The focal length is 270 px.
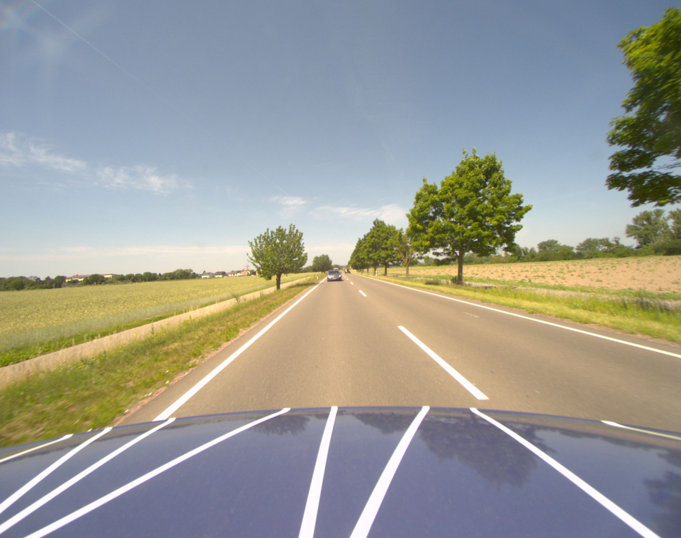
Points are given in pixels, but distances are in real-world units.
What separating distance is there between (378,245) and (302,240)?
25385 millimetres

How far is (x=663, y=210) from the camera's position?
23.6 ft

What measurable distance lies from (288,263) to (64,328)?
18.0m

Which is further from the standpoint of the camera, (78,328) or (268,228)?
(268,228)

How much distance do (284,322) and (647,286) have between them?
27237mm

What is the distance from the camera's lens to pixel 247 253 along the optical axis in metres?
26.6

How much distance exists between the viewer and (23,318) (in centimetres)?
1478

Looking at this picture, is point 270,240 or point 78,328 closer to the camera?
point 78,328

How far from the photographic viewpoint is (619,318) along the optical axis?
7610mm

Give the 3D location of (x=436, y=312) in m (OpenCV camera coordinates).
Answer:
(3.40, 1.53, 9.65)

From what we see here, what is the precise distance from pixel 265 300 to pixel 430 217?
13.7m

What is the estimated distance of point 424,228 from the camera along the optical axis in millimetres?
20437

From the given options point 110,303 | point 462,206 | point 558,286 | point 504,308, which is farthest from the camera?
point 558,286

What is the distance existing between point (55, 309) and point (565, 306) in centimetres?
2971

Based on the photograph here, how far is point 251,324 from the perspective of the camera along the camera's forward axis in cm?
847

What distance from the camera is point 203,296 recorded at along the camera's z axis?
25334 millimetres

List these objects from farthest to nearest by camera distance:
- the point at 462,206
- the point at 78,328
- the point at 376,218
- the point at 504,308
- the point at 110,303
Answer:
the point at 376,218 → the point at 110,303 → the point at 462,206 → the point at 78,328 → the point at 504,308

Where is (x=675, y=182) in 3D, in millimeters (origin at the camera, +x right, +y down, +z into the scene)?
(8606, -2215, 7152)

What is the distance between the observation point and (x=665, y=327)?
6.50 metres

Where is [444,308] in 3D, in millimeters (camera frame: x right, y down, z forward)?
(4029, 1536, 10566)

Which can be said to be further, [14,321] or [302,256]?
[302,256]

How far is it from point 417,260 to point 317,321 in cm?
2861

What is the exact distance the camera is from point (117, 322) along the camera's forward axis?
15.3 metres
